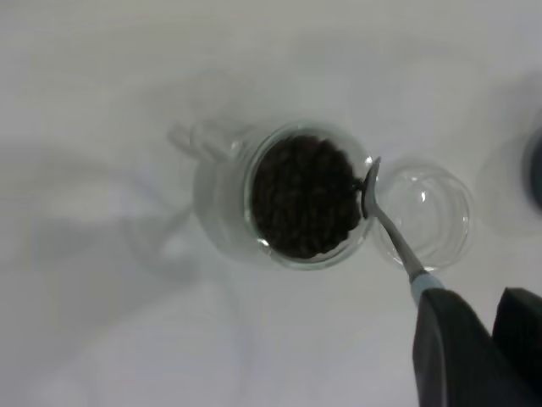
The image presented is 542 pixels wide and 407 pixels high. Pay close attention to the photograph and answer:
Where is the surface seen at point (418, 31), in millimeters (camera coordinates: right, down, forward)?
(118, -148, 436)

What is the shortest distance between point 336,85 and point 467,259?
0.191m

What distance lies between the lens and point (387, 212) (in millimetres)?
429

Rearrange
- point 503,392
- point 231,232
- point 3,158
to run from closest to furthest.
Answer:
1. point 503,392
2. point 3,158
3. point 231,232

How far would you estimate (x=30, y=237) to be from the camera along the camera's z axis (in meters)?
0.341

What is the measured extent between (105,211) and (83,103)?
0.240 ft

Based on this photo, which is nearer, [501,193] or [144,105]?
[144,105]

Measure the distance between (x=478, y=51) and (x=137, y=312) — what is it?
35.8 centimetres

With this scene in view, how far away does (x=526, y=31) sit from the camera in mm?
476

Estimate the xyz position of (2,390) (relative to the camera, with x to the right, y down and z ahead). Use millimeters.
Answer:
(-179, 118, 342)

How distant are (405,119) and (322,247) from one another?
168 millimetres

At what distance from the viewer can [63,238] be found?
1.141ft

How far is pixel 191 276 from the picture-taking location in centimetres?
37.8

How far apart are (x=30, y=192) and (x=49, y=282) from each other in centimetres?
6.1

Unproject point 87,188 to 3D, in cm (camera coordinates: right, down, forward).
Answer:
(-12.7, -1.4, 35.1)

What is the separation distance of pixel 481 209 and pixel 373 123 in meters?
0.129

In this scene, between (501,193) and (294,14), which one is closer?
(294,14)

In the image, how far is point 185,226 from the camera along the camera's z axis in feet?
1.228

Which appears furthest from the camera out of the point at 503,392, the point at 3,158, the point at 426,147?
the point at 426,147

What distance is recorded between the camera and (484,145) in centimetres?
46.2

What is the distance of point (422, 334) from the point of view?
0.120 m

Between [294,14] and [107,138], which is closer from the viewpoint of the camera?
[107,138]

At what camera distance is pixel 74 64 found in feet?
1.136
